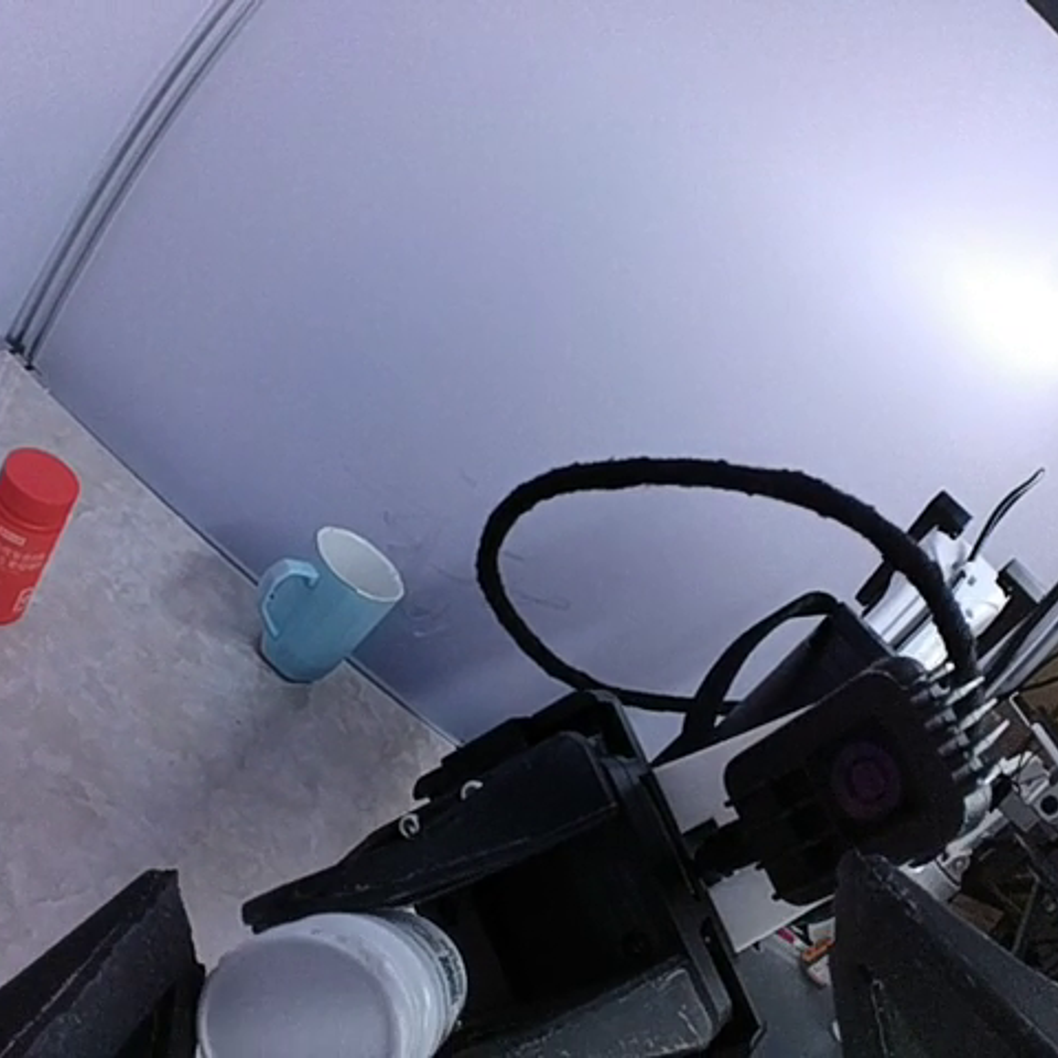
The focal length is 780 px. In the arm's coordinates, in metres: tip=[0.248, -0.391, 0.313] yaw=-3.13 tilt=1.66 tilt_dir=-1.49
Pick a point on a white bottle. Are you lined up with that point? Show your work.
White bottle: at (331, 986)
Going straight down, the gripper lands at: (425, 986)
Gap right in the image ≈ -0.014 m
Gap up in the image ≈ -0.008 m
Image right, in the arm's axes = (cos(yaw), sin(yaw)) = (cos(-3.13), sin(-3.13)) = (-1.000, -0.012)
Image up, in the arm's axes = (-sin(yaw), cos(yaw)) = (0.012, -1.000)
Move = gap right × image right + gap up × image up = -0.014 × (-1.000, -0.012) + (-0.008) × (0.012, -1.000) = (0.014, 0.008) m
New position = tip + move = (0.248, -0.391) + (0.014, 0.008) = (0.262, -0.383) m
Length of the move = √(0.014² + 0.008²) = 0.016 m
Lined up (within 0.02 m)? 0.016 < 0.02, so yes
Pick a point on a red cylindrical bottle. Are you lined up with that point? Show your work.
Red cylindrical bottle: at (31, 497)
Going straight down, the gripper lands at: (425, 986)
Gap right in the image ≈ -0.193 m
Gap up in the image ≈ 0.301 m
Image right, in the arm's axes = (cos(yaw), sin(yaw)) = (cos(-3.13), sin(-3.13)) = (-1.000, -0.012)
Image up, in the arm's axes = (-sin(yaw), cos(yaw)) = (0.012, -1.000)
Move = gap right × image right + gap up × image up = -0.193 × (-1.000, -0.012) + 0.301 × (0.012, -1.000) = (0.197, -0.299) m
New position = tip + move = (0.248, -0.391) + (0.197, -0.299) = (0.445, -0.690) m
Length of the move = √(0.197² + (-0.299)²) = 0.358 m
Lined up (within 0.02 m)? 0.358 ≥ 0.02, so no
